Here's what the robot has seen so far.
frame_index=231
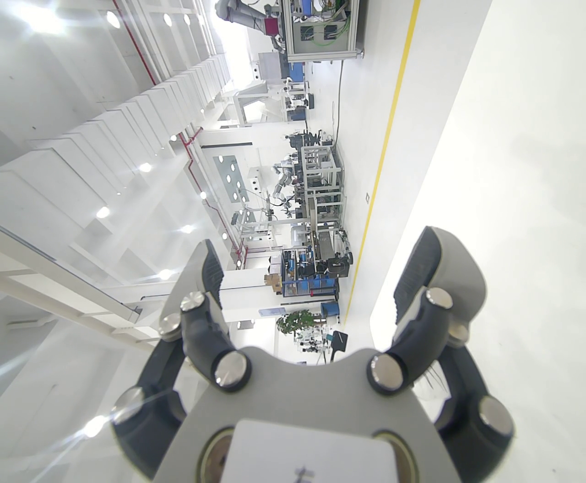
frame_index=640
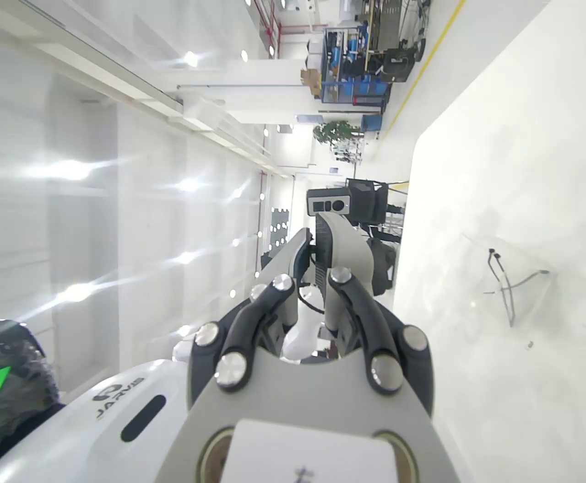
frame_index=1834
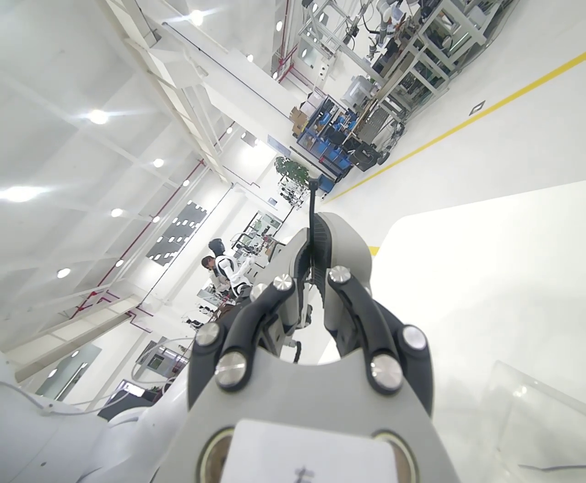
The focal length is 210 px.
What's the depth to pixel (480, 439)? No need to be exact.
0.2m
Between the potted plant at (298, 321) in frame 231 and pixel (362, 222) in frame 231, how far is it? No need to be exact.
3.7m
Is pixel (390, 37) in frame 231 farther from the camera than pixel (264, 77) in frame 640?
No
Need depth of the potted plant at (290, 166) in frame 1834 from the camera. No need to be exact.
5.5m
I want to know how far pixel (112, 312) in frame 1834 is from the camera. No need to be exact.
5.5m
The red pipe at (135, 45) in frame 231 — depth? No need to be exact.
3.6m
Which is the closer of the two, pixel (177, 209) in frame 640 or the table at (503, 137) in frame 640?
The table at (503, 137) in frame 640
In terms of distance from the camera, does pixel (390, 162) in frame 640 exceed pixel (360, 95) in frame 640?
No
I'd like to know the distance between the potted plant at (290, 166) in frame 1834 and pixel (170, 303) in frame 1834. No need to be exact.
5.4m
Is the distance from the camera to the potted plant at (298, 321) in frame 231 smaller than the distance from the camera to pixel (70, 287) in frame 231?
No
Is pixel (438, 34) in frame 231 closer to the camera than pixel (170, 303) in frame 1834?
Yes
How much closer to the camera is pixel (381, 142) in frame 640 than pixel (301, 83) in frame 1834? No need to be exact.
1.1m
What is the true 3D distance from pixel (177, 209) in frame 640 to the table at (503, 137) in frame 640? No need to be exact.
5.7m
